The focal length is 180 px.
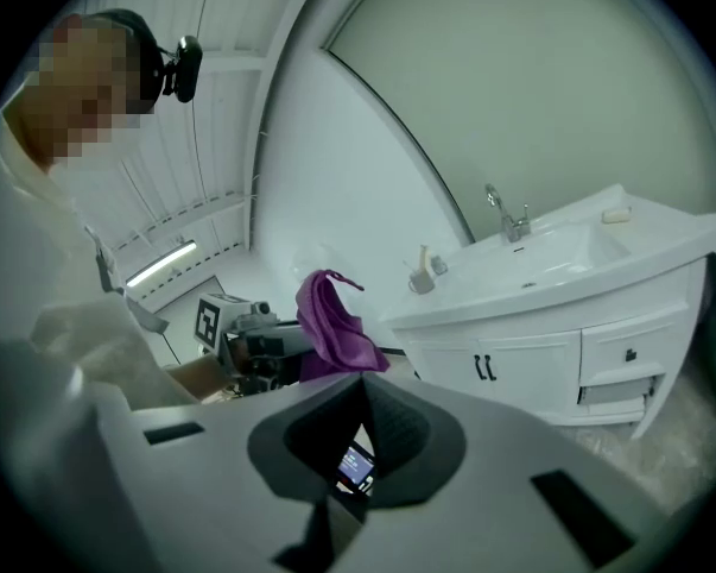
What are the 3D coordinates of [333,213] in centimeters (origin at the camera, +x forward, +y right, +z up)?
(135.0, -19.7, 57.6)

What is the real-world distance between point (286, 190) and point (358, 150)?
1.062 meters

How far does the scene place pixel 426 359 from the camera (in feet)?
2.234

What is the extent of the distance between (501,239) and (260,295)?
4.229m

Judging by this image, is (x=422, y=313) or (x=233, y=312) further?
(x=422, y=313)

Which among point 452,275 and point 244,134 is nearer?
point 452,275

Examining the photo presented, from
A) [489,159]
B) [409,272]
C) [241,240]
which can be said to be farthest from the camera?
[241,240]

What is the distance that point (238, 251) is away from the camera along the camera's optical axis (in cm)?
377.0

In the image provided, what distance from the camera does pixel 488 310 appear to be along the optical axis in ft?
1.243

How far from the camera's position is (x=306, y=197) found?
1.481 meters

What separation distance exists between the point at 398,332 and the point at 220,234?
384.5 cm

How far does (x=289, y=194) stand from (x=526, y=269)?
6.405ft

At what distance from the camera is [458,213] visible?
0.851 metres

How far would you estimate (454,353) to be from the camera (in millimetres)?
561

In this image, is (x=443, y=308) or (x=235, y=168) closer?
(x=443, y=308)

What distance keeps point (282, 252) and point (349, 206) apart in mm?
1753

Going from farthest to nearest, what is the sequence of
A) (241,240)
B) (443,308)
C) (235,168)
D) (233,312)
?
(241,240) > (235,168) > (443,308) > (233,312)

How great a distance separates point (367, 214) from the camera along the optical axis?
112.6cm

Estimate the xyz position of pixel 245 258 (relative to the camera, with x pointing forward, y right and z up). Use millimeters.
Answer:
(3804, -2650, 648)

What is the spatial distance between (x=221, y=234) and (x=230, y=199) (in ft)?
3.772

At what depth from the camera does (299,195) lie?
60.70 inches

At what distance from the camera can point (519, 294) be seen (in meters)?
0.314

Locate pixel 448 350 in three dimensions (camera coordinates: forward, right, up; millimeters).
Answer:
(575, 316, -225)
